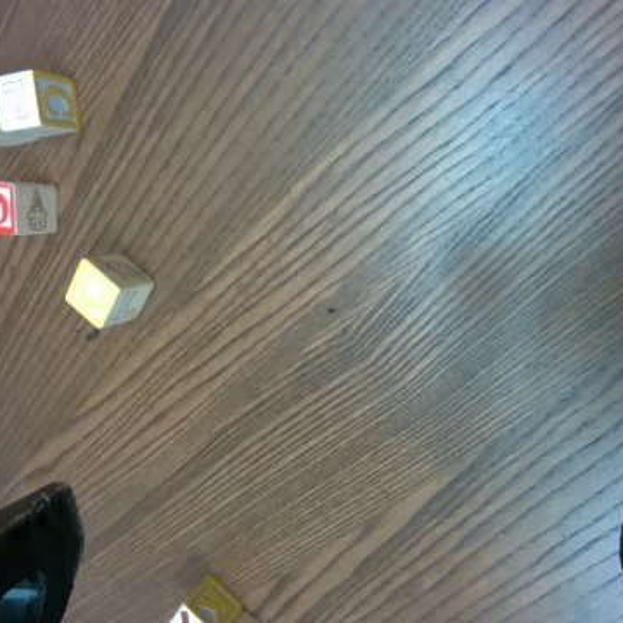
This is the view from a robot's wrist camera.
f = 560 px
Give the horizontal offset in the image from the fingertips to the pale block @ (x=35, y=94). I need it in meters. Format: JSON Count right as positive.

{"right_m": -0.172}

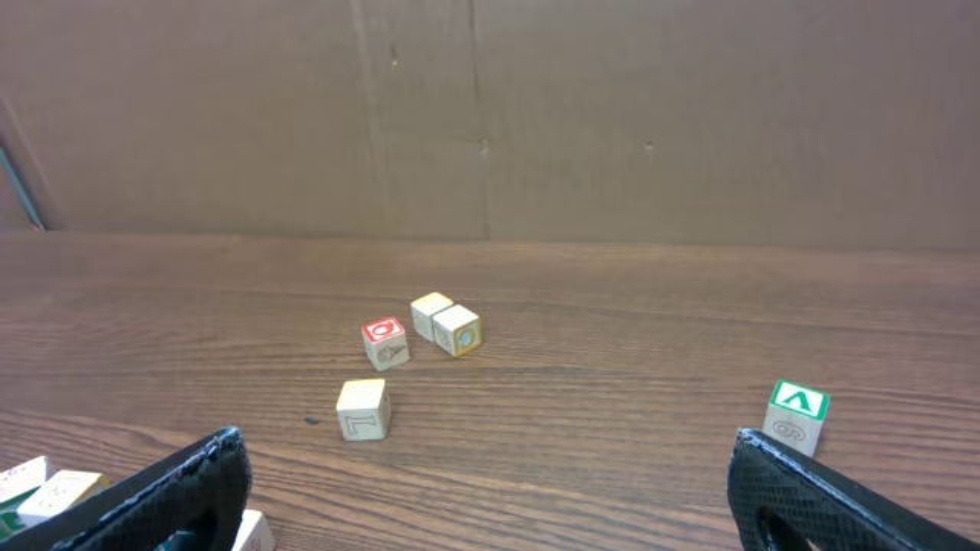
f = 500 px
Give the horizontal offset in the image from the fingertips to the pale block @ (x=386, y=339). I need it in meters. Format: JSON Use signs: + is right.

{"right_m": -0.084}

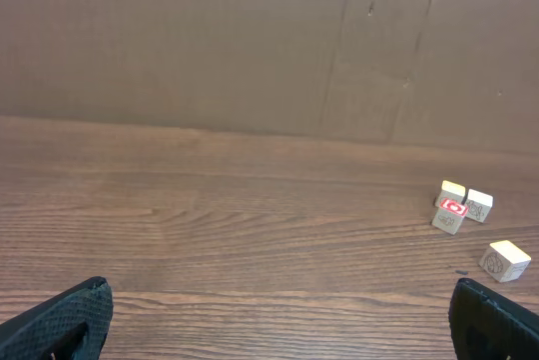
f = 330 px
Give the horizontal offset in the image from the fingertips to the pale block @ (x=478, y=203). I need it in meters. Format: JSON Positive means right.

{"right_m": 0.271}

